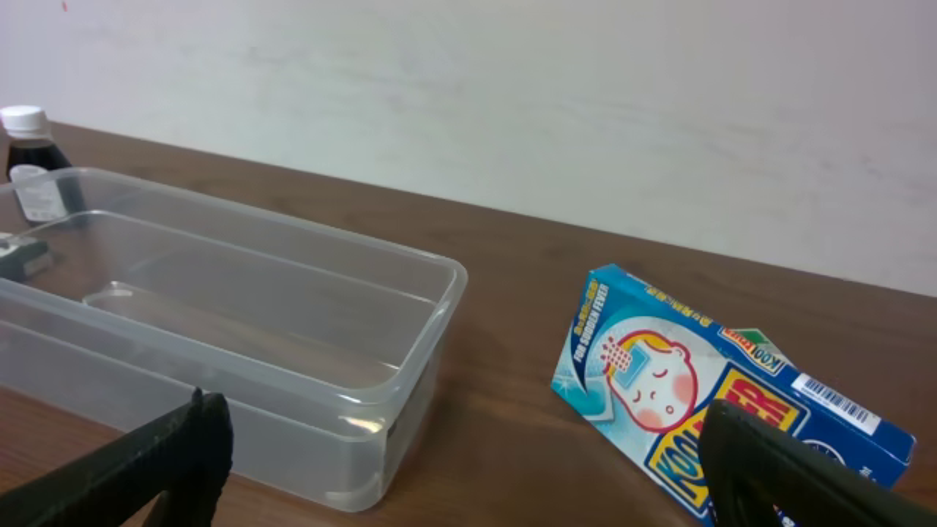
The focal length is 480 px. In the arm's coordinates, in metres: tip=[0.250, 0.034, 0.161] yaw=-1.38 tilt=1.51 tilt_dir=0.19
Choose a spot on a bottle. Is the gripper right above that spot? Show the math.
Bottle: at (50, 199)
Where the gripper would land: below the image
Offset right in the image ≈ -0.287 m
Offset up in the image ≈ 0.239 m
Image right, in the arm's axes = (cos(yaw), sin(yaw)) = (cos(-1.38), sin(-1.38)) = (0.190, -0.982)
Image up, in the arm's axes = (-sin(yaw), cos(yaw)) = (0.982, 0.190)
Move = offset right × image right + offset up × image up = -0.287 × (0.190, -0.982) + 0.239 × (0.982, 0.190) = (0.180, 0.327) m
Goal = tip + move = (0.250, 0.034) + (0.180, 0.327) = (0.430, 0.361) m
Distance to move = √(0.180² + 0.327²) = 0.373 m
Lined up (within 0.02 m)? 0.373 ≥ 0.02, so no
